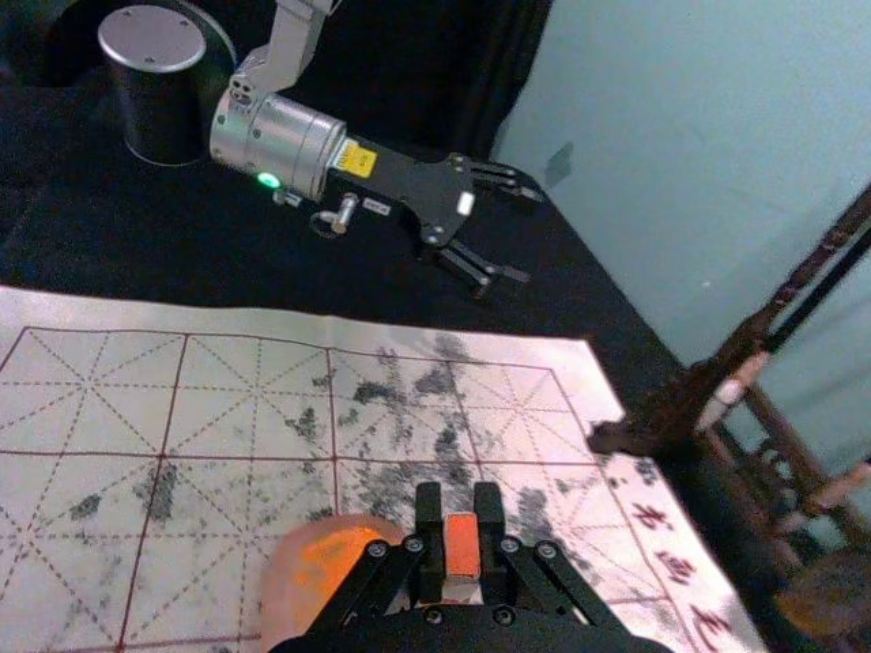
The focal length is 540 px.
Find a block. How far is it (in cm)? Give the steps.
Location: (462, 548)
Opposite edges: (461, 513), (463, 577)
Size in pixels = √((463 - 461)² + (577 - 513)²) = 64 px
True size ≈ 1.6 cm
Distance = focal length · true size / size in pixels = 540 · 1.6 / 64 = 13.5 cm
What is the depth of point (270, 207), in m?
0.54
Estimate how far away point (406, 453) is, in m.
0.35
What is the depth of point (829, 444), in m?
0.40
